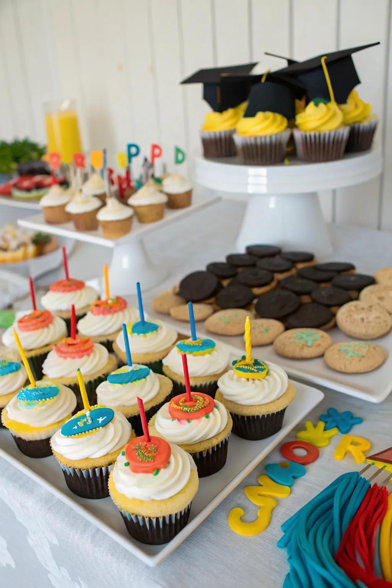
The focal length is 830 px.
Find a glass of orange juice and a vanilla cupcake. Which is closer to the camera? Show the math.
Glass of orange juice: pixel (62, 129), depth ≈ 163.4 cm
Vanilla cupcake: pixel (153, 489), depth ≈ 66.1 cm
Compare the depths: 66.1 < 163.4
Answer: vanilla cupcake
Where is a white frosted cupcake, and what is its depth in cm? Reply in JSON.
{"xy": [90, 449], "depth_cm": 70.7}
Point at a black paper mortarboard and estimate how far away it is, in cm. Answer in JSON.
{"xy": [335, 71], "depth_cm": 100.7}
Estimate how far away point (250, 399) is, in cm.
76.2
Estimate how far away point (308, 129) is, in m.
1.025
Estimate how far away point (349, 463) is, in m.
0.752
